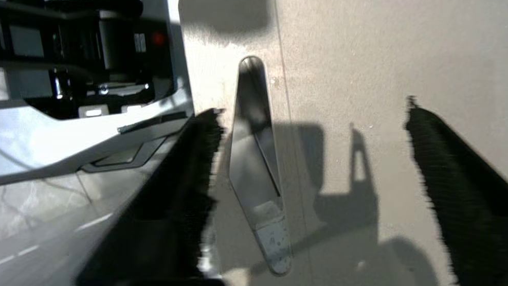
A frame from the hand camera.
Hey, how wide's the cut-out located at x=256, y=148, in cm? Roughly 3.2 centimetres
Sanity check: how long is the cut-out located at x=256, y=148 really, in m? Roughly 0.133 metres
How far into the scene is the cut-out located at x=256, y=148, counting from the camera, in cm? Roughly 22.5 centimetres
